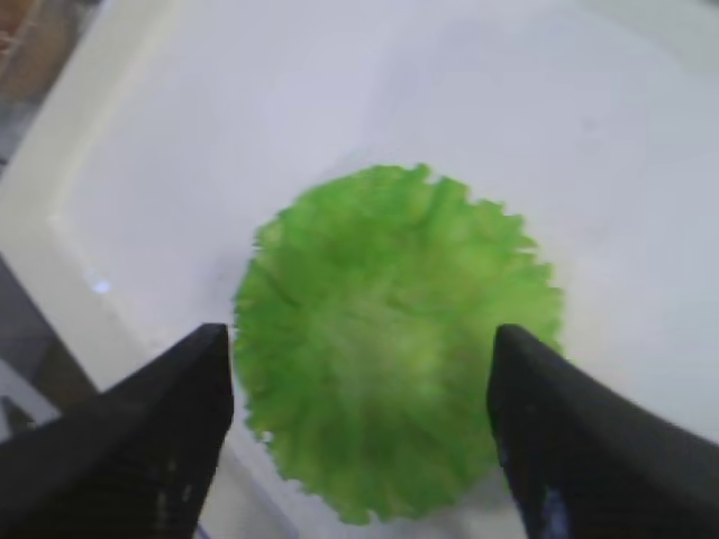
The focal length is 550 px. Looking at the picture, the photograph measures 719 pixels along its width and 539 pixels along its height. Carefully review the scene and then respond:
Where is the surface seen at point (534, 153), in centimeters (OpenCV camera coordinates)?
(5.9, -3.4, 19.0)

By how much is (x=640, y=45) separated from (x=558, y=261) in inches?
2.92

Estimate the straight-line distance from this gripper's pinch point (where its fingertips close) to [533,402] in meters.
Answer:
0.04

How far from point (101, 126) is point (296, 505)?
20.7 cm

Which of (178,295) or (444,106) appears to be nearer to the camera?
(444,106)

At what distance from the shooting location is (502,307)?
0.17 metres

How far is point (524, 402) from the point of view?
0.10 meters

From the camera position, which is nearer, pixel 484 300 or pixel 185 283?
pixel 484 300

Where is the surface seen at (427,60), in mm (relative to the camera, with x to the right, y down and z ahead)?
(25, -74, 211)

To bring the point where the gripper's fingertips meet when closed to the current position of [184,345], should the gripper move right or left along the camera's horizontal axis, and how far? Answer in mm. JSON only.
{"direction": "left", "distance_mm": 33}

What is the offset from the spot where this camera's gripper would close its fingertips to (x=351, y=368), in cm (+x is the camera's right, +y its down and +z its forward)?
(-0.3, 1.4, 6.3)

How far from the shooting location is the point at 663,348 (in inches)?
6.64

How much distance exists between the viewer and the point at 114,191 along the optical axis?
275 mm

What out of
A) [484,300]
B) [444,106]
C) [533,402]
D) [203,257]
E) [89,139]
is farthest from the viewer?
[89,139]

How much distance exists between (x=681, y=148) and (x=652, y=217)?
2.3 cm

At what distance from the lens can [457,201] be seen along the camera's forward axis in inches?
7.32

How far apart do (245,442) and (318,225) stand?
0.326 ft

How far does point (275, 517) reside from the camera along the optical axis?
0.22m

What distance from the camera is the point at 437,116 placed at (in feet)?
0.68

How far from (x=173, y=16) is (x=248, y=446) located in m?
0.21

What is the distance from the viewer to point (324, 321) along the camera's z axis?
191 mm

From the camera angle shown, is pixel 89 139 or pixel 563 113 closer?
pixel 563 113

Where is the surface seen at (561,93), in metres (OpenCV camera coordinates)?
(0.068, -0.054, 0.188)

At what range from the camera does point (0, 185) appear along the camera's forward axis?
0.904ft

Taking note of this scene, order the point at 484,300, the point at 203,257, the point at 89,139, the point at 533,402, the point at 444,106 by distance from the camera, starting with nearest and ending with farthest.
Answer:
the point at 533,402
the point at 484,300
the point at 444,106
the point at 203,257
the point at 89,139

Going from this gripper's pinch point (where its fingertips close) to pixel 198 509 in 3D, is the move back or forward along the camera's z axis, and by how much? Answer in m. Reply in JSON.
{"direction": "back", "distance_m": 0.020}

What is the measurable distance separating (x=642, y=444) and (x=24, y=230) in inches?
11.72
